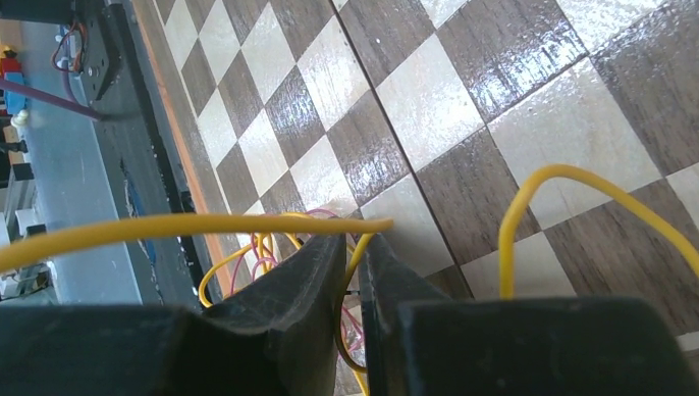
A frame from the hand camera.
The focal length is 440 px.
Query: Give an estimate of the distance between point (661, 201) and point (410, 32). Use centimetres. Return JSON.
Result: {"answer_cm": 7.9}
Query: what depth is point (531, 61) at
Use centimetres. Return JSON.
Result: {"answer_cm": 10.2}
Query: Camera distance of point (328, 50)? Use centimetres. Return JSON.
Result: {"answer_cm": 15.3}
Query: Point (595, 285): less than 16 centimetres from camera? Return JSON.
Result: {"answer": true}
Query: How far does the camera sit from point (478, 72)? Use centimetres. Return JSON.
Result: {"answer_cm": 11.2}
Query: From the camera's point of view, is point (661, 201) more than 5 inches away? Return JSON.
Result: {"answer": false}
